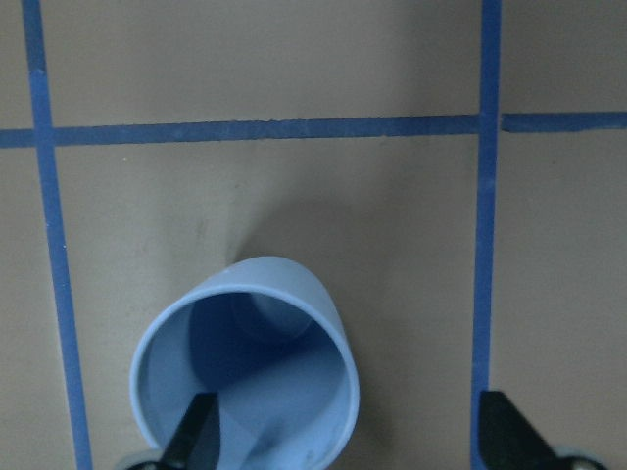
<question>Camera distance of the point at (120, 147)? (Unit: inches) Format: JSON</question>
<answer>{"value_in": 9.6}</answer>
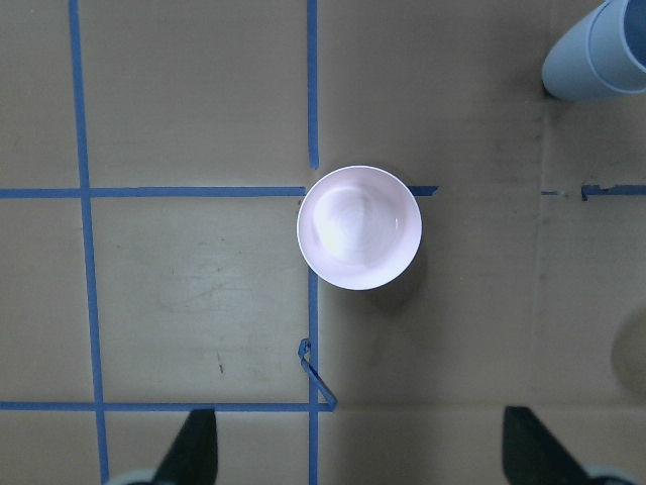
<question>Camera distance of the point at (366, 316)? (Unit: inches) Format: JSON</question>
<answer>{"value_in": 19.9}</answer>
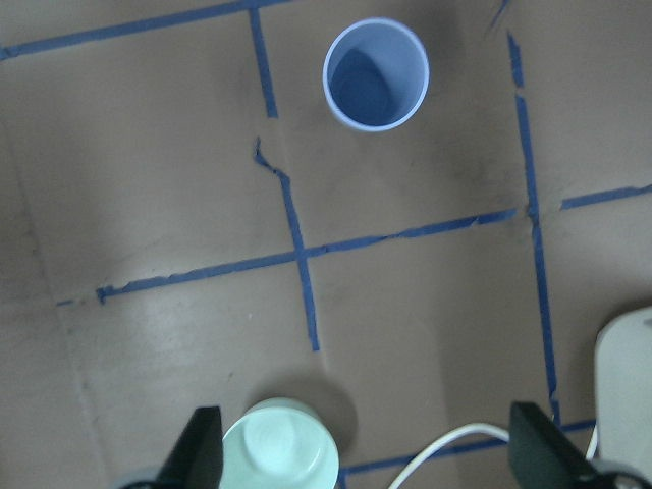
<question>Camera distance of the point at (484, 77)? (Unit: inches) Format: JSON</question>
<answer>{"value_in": 17.6}</answer>
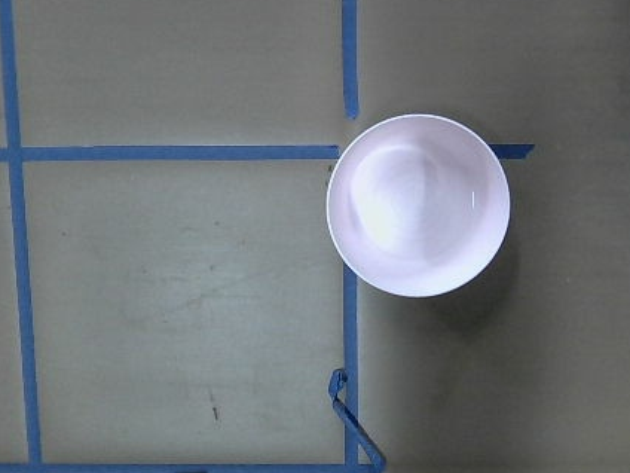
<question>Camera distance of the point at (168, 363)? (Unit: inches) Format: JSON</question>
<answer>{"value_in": 20.6}</answer>
